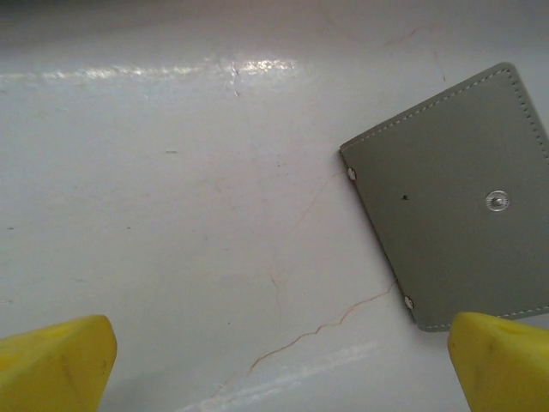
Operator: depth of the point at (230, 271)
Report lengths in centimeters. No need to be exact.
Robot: 15
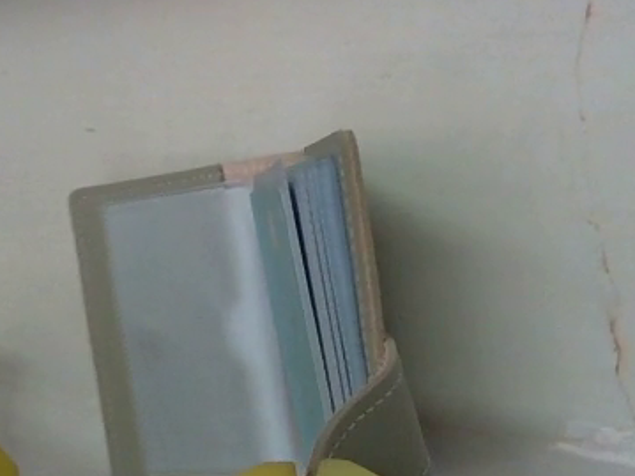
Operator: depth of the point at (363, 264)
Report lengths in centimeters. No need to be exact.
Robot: 15
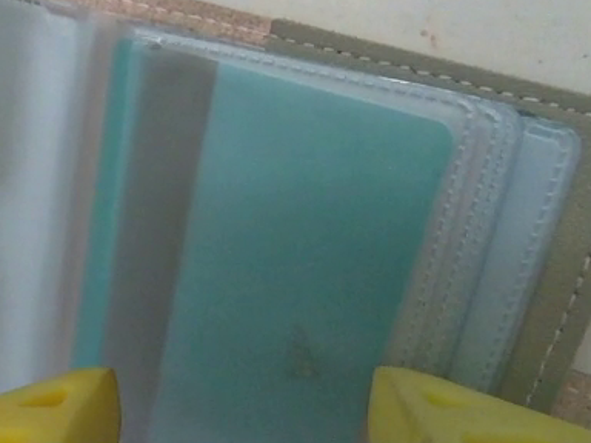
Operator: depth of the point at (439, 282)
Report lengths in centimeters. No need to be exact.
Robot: 9
